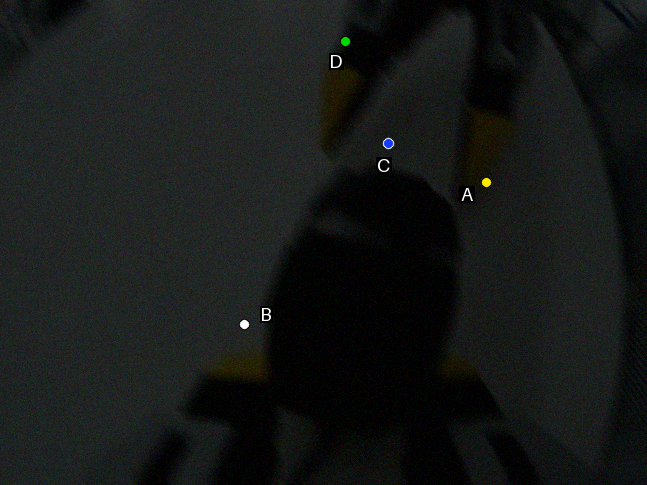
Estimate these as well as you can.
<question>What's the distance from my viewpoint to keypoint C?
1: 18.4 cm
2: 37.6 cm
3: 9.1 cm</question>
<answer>1</answer>
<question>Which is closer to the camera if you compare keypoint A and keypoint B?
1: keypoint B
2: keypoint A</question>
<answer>1</answer>
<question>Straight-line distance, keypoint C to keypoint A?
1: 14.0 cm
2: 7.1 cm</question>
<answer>2</answer>
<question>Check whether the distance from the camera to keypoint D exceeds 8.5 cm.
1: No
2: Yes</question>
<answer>2</answer>
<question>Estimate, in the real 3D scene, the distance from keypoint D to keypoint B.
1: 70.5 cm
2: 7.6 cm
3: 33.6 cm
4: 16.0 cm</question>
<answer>4</answer>
